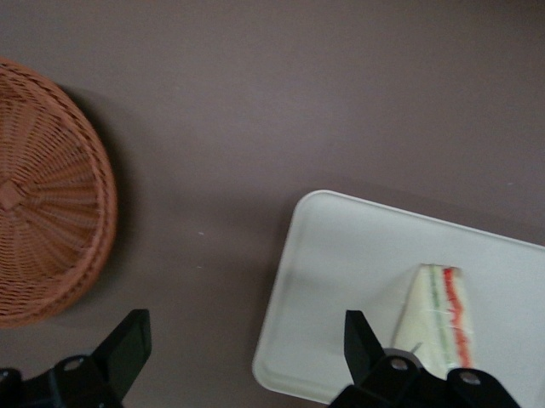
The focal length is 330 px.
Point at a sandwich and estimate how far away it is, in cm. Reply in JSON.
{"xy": [438, 318], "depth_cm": 34.0}
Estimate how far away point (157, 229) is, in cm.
40.0
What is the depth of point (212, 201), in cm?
39.4
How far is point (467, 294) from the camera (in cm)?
39.9
